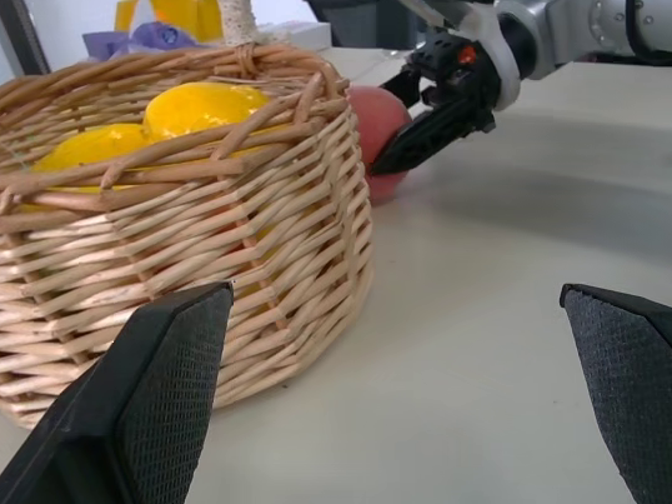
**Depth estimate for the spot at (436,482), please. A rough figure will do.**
16 centimetres.

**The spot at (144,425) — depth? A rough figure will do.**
7 centimetres.

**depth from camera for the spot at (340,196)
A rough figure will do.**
20 centimetres.

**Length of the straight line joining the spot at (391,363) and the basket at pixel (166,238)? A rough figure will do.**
11 centimetres.

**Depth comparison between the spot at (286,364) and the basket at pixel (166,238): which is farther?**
The spot at (286,364).

